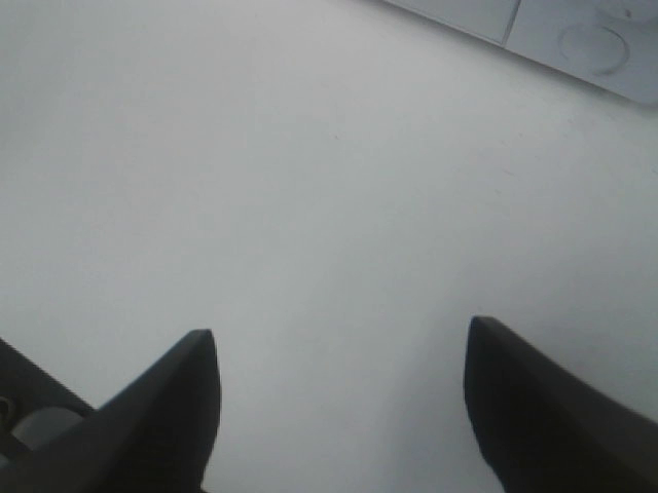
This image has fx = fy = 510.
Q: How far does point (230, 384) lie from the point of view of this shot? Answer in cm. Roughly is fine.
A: Approximately 30 cm.
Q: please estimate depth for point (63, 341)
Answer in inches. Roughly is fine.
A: It's about 12 in away.
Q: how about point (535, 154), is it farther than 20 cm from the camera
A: Yes
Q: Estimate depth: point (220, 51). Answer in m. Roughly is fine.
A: The depth is 0.36 m.
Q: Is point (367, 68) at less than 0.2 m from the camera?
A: No
